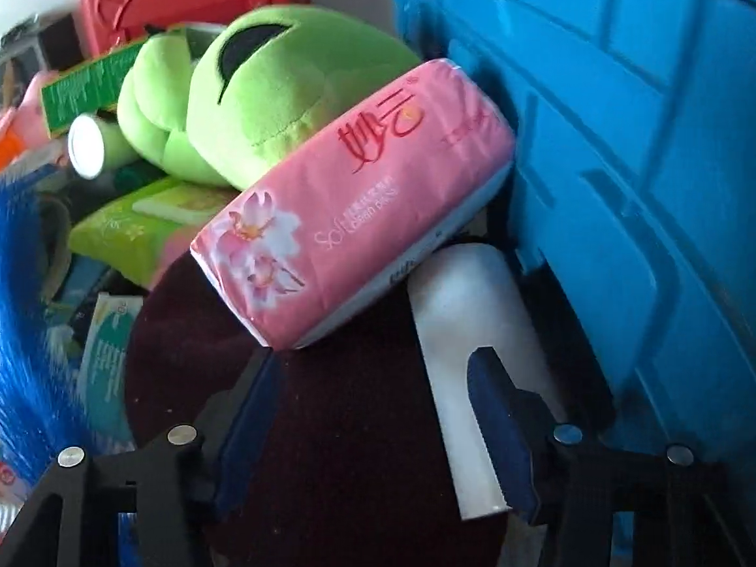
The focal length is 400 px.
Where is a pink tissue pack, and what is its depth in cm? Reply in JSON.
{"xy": [358, 196], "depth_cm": 13.0}
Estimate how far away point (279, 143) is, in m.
0.15
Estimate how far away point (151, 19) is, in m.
0.37
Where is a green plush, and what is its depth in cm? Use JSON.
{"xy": [266, 91], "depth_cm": 14.6}
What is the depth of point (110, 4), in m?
0.34
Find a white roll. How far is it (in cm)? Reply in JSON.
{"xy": [469, 313], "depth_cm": 13.9}
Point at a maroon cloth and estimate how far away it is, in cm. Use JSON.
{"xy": [358, 457], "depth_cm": 13.0}
